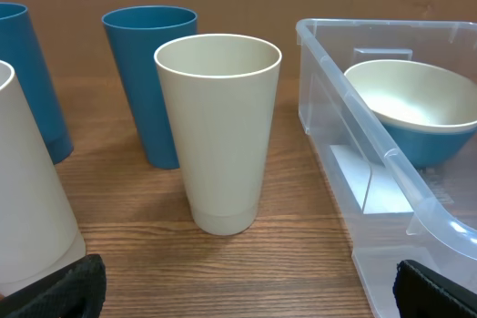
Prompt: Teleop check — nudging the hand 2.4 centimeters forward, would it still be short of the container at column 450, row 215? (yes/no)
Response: Yes

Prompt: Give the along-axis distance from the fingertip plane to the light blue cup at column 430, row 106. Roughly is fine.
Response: 33 centimeters

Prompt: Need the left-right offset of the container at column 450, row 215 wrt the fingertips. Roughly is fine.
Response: Right by 10 centimeters

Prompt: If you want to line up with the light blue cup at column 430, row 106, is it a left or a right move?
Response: Right

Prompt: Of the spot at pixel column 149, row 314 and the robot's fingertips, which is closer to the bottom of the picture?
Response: The spot at pixel column 149, row 314

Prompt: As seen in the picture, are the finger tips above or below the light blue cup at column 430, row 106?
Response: Below

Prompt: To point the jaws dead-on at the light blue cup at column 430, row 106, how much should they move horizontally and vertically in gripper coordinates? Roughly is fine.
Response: Right by 25 centimeters, then down by 3 centimeters

